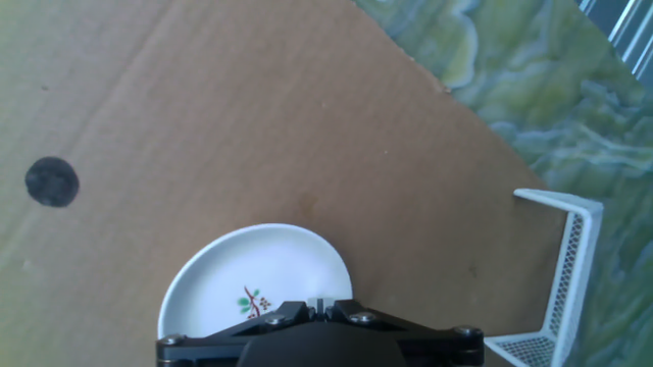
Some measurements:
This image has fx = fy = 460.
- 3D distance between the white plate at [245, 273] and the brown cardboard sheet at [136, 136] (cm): 8.2
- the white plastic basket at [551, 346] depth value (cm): 33.4
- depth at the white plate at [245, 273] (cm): 22.6
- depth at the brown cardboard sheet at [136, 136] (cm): 21.0
